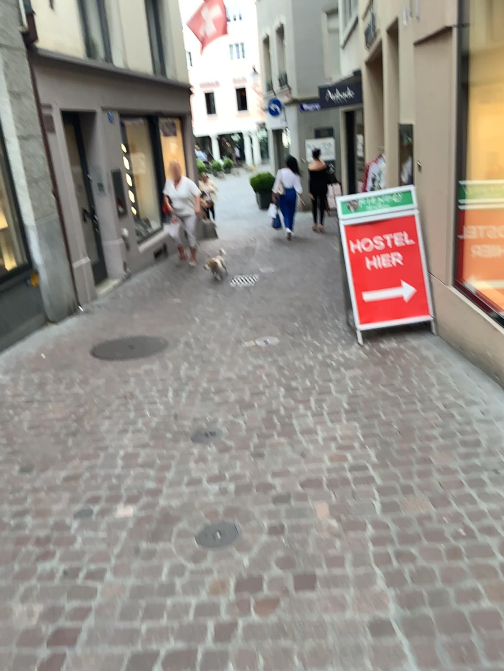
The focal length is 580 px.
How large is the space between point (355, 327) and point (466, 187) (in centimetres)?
141

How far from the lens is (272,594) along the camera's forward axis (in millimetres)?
2061

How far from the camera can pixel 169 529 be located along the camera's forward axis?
8.21 feet

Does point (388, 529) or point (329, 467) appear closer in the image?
point (388, 529)

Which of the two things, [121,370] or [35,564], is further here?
[121,370]

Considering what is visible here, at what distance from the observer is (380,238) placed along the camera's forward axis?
4675 mm

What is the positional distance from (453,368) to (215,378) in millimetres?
1638

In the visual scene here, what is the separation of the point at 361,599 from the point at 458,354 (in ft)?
8.15

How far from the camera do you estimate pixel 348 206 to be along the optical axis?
4.74 meters

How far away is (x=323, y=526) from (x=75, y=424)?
189 centimetres

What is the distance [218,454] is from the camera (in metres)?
3.10

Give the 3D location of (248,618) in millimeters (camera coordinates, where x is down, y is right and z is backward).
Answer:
(957, -13, -1960)

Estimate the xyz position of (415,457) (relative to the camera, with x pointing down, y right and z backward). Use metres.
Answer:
(0.59, 0.79, -2.81)

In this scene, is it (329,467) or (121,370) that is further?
(121,370)

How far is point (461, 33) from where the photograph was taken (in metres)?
3.80

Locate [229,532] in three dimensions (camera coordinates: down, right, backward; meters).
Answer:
(0.83, -0.10, -2.44)

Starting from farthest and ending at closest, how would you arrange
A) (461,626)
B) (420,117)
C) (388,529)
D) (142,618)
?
(420,117) → (388,529) → (142,618) → (461,626)

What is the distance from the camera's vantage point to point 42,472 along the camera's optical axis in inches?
121

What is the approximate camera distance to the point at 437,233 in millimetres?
4359

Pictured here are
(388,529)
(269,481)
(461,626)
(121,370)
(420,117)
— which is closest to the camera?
(461,626)

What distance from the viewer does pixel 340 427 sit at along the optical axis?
3216 mm

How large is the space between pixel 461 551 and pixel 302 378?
1972mm

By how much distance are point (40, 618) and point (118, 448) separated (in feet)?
4.15
